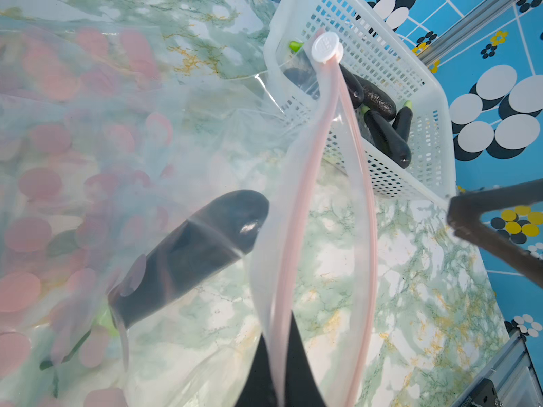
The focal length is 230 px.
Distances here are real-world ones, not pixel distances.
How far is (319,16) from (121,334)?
51.1cm

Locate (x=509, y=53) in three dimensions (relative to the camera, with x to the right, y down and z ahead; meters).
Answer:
(0.600, -0.356, 0.541)

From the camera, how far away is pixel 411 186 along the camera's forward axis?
32.8 cm

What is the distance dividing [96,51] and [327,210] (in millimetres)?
351

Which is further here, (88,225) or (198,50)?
(198,50)

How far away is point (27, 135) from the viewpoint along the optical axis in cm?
20.8

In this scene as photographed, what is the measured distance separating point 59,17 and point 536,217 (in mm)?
938

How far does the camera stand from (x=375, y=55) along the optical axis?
1.392ft

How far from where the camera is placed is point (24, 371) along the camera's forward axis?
17.9cm

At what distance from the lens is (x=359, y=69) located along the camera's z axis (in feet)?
1.490

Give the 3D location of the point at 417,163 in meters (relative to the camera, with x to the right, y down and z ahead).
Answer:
(0.270, -0.070, 0.413)

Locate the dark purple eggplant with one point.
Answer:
[193, 253]

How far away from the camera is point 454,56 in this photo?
2.083ft

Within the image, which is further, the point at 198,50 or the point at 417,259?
the point at 417,259

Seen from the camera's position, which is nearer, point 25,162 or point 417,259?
point 25,162

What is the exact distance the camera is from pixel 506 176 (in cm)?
57.0

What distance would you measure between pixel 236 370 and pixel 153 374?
80mm

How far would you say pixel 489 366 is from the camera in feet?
1.537
